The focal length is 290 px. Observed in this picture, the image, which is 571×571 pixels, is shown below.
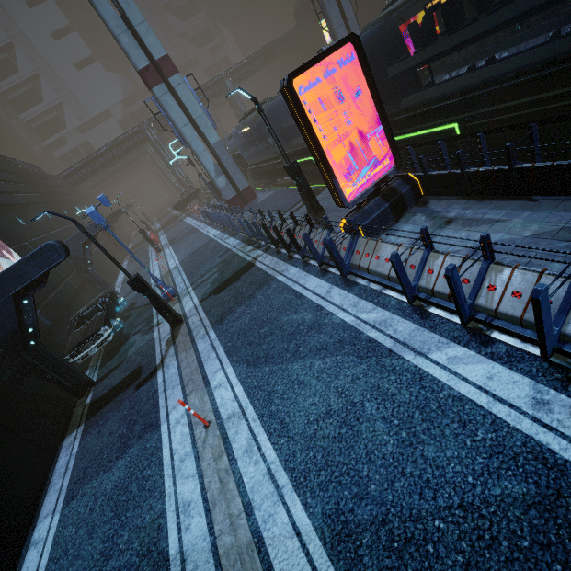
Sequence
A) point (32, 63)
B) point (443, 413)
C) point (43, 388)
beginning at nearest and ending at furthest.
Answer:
point (443, 413) → point (43, 388) → point (32, 63)

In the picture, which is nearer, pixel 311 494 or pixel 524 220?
pixel 311 494

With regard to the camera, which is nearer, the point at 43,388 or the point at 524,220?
the point at 524,220

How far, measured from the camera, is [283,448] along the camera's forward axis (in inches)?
204

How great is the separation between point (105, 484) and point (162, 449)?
161 cm

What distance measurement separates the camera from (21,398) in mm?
9473

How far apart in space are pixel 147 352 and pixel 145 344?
0.85 metres

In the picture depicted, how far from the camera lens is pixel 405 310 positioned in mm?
6116

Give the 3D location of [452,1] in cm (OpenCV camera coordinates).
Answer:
(422, -715, 729)

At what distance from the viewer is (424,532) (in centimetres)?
340

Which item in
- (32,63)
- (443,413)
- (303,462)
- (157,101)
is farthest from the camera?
(32,63)

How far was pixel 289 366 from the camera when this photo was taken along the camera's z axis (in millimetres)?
6679

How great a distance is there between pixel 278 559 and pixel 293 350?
146 inches

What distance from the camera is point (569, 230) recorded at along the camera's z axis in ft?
18.0

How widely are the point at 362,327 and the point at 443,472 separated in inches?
120

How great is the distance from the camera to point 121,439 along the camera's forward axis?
7.90 meters

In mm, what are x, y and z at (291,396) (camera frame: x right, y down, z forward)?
(135, 2246, 5967)

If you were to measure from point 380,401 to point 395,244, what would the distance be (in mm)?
3610

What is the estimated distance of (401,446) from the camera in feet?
13.8

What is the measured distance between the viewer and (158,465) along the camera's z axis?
6464mm

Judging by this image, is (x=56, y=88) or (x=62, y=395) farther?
(x=56, y=88)

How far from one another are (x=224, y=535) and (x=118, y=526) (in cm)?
276

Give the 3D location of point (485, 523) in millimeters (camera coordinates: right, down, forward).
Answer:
(2173, 2589, 3198)
